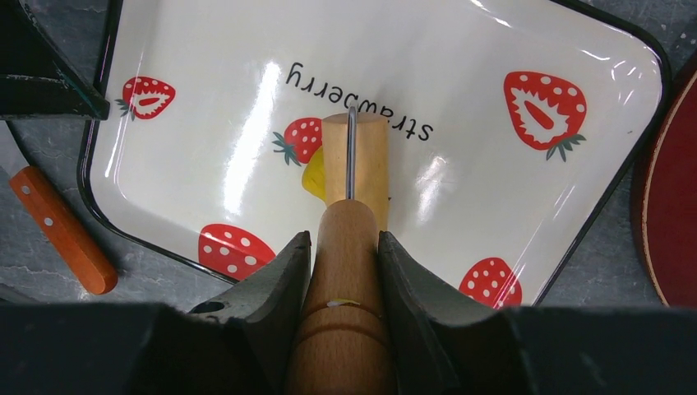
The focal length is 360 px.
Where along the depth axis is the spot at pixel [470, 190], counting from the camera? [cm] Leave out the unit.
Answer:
25.5
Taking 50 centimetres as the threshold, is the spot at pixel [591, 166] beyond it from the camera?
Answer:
no
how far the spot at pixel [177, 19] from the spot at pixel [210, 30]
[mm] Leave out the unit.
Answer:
24
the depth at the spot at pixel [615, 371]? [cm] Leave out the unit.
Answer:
3.0
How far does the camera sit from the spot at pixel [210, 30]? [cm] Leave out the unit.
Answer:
24.3
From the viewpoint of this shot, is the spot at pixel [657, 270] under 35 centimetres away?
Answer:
yes
